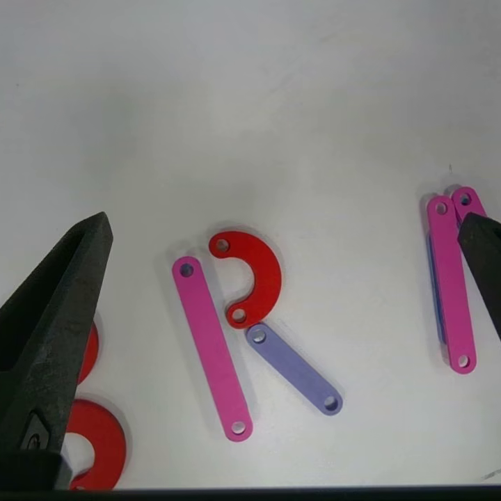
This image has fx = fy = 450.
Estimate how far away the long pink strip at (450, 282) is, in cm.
32.8
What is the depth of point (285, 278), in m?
0.32
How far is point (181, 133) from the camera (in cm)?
31.9
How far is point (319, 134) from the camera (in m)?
0.33
